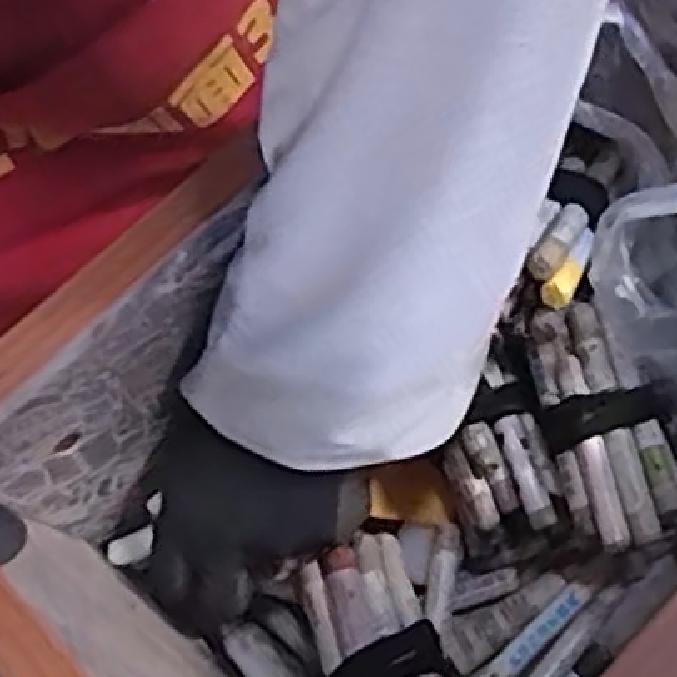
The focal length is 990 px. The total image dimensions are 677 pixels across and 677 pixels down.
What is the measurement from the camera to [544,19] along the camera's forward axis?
0.249 meters

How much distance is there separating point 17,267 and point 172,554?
0.640 ft

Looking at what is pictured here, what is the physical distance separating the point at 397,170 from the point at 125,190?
28.8 centimetres

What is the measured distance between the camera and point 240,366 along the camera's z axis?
0.365m

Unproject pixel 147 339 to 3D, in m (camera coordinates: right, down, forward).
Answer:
(-0.068, 0.001, 0.378)

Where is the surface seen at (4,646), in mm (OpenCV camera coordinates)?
(-99, 93, 312)

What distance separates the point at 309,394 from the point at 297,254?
5.8cm

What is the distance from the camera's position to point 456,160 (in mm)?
272

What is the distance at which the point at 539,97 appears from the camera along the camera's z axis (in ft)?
0.883

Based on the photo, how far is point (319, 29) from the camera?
27.7 cm

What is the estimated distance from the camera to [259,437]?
1.261 ft

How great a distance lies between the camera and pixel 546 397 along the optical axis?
425 millimetres

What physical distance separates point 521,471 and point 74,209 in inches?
10.39

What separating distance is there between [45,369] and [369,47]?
16.1 centimetres

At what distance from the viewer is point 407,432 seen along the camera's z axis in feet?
1.239

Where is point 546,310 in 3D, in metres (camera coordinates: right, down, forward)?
(0.090, -0.012, 0.424)

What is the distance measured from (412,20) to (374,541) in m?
0.252

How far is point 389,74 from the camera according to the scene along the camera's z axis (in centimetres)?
26.5
